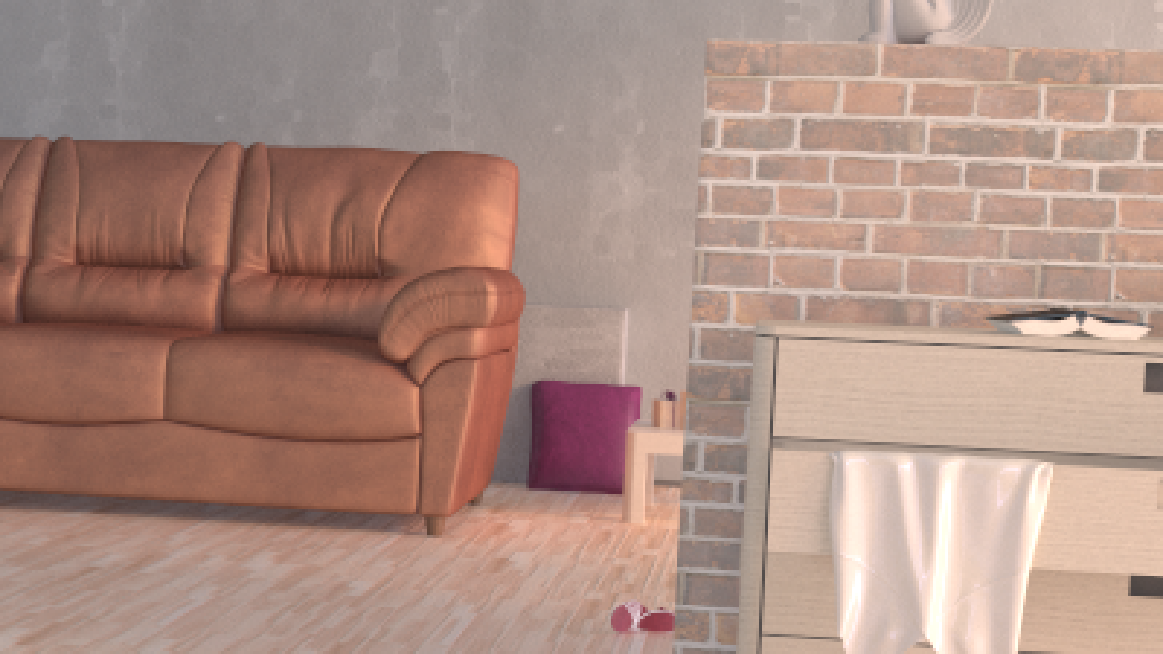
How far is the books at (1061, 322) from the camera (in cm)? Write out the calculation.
Edge pixels: (993, 320), (1148, 326)
Physical span ≈ 22.9 cm
Span in the image = √((1148 - 993)² + (326 - 320)²) = 155 px
Focal length ≈ 2580 px
Distance from the camera = focal length × physical span / span in the image = 2580 × 22.9 / 155 = 381.2 cm
